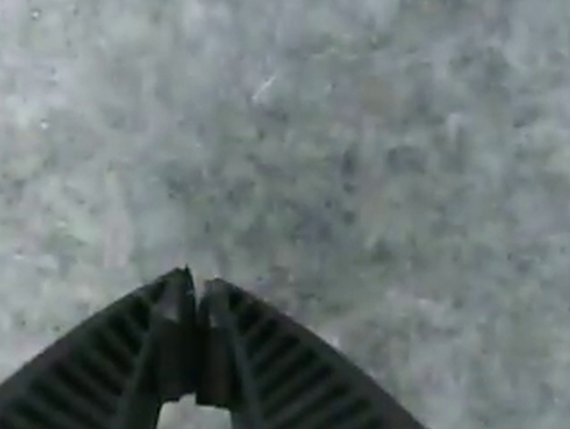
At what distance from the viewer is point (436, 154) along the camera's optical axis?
0.141 metres

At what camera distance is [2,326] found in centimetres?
13.9

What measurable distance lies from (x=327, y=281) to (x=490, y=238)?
0.096 feet

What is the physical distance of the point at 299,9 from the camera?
0.458ft

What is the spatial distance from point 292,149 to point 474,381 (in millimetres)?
51

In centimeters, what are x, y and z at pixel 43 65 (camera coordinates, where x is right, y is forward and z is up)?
(-4.2, 13.9, 2.6)

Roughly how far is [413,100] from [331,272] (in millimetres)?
33

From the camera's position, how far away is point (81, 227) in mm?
139

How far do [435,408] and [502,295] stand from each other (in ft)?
0.074

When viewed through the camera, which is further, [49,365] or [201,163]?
[201,163]

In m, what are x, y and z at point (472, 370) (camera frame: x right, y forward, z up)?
(0.032, 0.142, -0.027)

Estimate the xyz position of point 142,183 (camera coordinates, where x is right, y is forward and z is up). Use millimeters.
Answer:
(-25, 139, 5)

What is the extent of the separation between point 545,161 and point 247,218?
0.173 feet

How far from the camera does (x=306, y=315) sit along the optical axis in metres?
0.141

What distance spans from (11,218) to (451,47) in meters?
0.082

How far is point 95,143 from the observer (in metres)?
0.139

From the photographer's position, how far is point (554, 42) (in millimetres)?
141

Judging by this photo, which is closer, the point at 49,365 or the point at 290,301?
the point at 49,365

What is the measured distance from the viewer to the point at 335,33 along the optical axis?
14.0cm

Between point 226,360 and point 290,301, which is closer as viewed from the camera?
point 226,360

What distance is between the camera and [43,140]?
0.139 m
